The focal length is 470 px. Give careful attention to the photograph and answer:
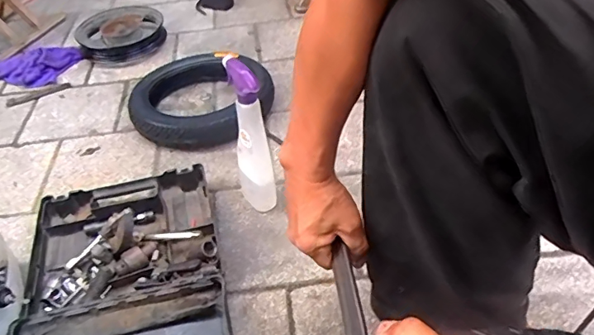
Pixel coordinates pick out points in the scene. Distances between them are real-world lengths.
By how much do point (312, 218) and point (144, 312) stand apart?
33.4 centimetres

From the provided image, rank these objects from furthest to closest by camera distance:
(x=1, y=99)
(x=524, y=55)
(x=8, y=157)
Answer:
(x=1, y=99), (x=8, y=157), (x=524, y=55)

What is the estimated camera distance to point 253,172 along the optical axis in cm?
85.5

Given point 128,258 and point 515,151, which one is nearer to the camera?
point 515,151

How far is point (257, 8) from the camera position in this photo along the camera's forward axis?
5.230 feet

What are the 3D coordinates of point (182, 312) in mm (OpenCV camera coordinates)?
(-174, 219, 694)

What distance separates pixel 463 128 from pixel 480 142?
0.019 metres

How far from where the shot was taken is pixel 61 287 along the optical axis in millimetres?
755

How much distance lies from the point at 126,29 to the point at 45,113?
379 millimetres

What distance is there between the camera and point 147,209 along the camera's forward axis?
2.937 ft

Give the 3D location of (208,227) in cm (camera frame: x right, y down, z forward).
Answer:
(-16.4, 11.1, 85.1)

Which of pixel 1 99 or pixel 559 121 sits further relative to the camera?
pixel 1 99

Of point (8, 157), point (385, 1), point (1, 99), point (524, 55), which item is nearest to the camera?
point (524, 55)

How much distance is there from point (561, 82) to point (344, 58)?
181mm

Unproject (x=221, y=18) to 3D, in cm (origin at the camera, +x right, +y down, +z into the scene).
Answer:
(-25.0, -48.5, 155.4)

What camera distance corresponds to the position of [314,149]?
51.7 centimetres

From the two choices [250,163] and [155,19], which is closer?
[250,163]

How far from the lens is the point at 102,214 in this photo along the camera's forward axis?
87.2 centimetres

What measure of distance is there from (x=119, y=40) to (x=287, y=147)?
1.034 meters

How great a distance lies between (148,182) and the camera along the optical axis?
0.932 metres

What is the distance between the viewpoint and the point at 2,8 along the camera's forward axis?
1552mm

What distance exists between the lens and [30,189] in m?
0.976

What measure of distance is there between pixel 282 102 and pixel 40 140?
603 millimetres
